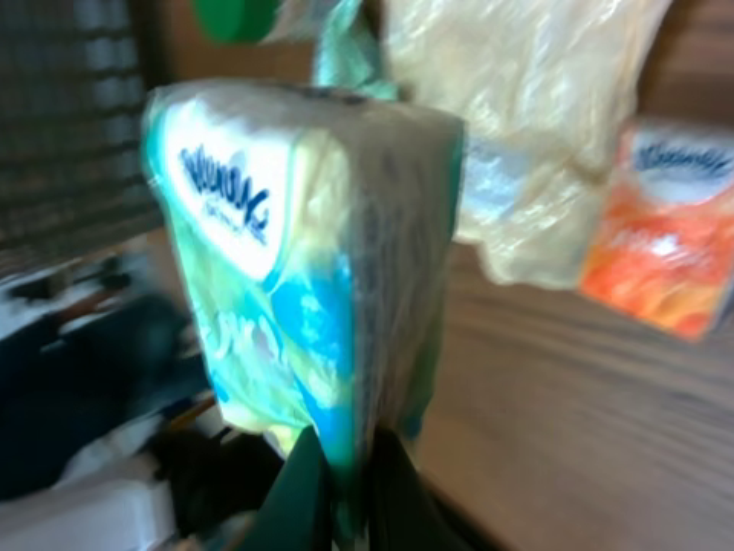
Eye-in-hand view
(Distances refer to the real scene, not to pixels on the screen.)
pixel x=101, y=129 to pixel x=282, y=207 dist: 518 millimeters.
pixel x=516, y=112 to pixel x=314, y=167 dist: 174 millimeters.
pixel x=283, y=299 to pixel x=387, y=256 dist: 17 millimeters.
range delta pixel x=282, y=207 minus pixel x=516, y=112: -145 millimeters.
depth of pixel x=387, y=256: 73 millimeters.
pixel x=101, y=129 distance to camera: 496 millimeters.
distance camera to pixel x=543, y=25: 194 millimeters.
